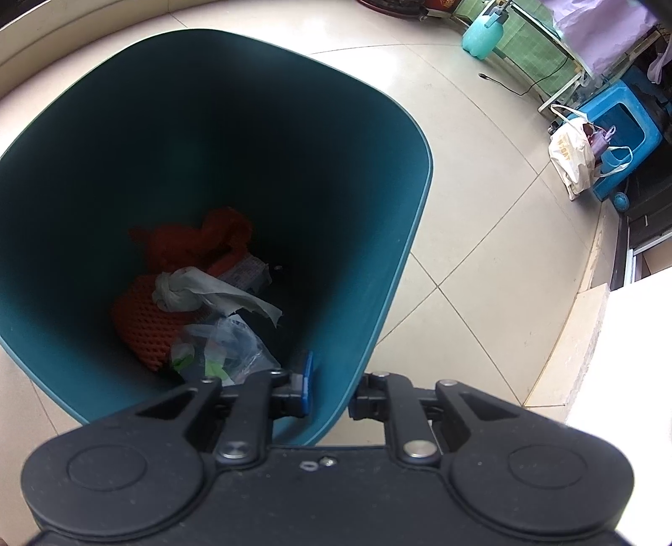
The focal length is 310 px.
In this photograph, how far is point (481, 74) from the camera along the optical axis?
876 mm

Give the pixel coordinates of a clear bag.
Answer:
[231,348]

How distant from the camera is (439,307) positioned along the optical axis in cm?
47.4

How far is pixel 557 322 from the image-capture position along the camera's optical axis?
0.556 m

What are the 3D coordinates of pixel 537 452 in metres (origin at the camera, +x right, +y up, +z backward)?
(0.045, -0.036, -0.049)

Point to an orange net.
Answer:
(139, 323)

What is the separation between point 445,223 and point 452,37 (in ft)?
3.672

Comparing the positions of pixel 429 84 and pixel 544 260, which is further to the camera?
pixel 429 84

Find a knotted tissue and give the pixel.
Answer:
(189, 289)

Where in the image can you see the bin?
(390, 294)

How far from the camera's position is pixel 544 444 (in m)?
0.051

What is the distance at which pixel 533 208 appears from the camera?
655mm

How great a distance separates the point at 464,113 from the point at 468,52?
0.594 m

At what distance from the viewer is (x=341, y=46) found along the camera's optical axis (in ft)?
2.168

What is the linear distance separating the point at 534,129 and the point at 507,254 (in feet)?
2.274

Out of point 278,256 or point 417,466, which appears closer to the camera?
point 417,466

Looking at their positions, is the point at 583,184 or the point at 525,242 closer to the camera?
the point at 525,242

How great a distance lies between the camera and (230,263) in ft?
1.135

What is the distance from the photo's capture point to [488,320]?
49.6cm

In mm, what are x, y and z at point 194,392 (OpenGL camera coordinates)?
(-40, -31, -81)

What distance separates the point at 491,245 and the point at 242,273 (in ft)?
1.547
